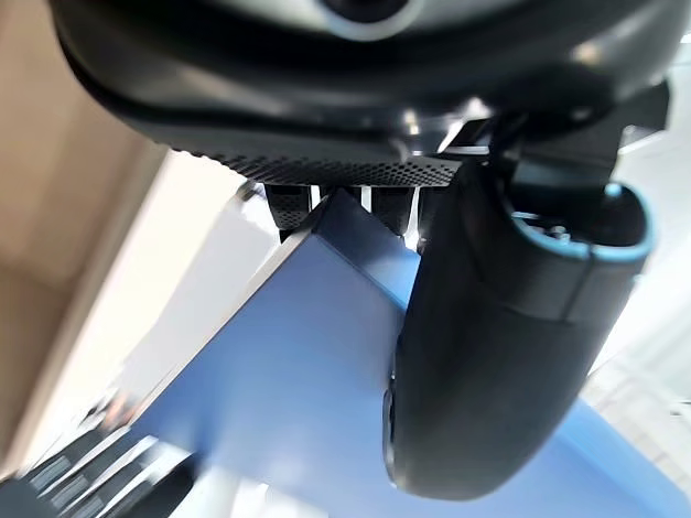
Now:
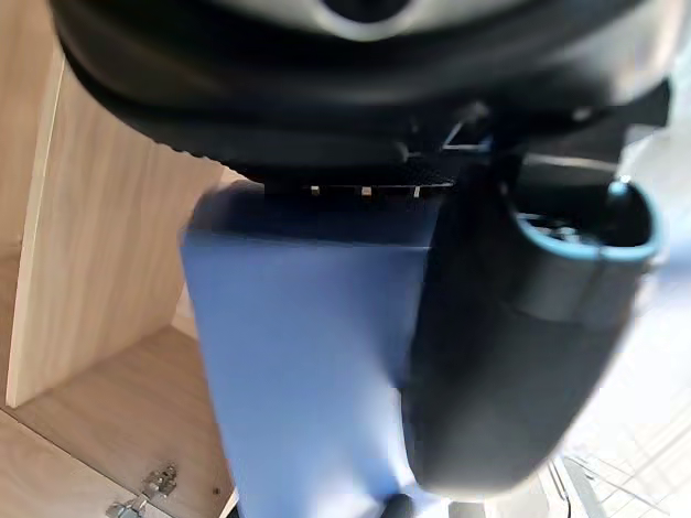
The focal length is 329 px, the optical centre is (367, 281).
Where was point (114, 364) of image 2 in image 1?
out of view
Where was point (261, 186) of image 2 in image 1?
on the gripper
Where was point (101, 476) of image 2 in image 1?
out of view
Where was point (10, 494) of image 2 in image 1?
out of view
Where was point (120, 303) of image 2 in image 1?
out of view
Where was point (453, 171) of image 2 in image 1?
on the gripper
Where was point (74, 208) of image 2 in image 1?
out of view
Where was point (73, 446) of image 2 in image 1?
out of view
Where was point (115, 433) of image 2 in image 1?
out of view
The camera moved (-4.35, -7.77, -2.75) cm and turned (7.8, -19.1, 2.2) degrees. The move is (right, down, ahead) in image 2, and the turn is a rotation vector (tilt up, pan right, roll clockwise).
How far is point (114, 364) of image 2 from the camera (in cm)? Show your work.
In image 1: out of view, so can't triangulate
Depth by eye ≈ 65.3 cm
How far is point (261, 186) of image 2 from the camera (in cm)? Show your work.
In image 1: it moves with the camera, so can't triangulate
Depth by eye ≈ 9.1 cm
